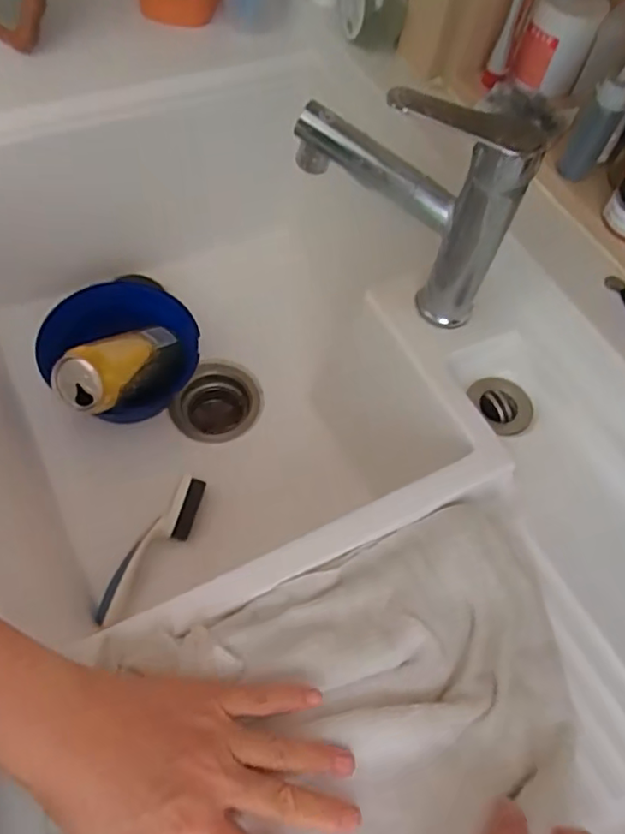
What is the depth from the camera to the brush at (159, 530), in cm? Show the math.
Opposite edges: (204, 481), (98, 625)
Actual span across the line of sight ≈ 18.3 cm
Apparent span = √((204 − 98)² + (625 − 481)²) = 179 px
Focal length ≈ 610 px
Depth = focal length × actual span / apparent span = 610 × 18.3 / 179 = 62.4 cm
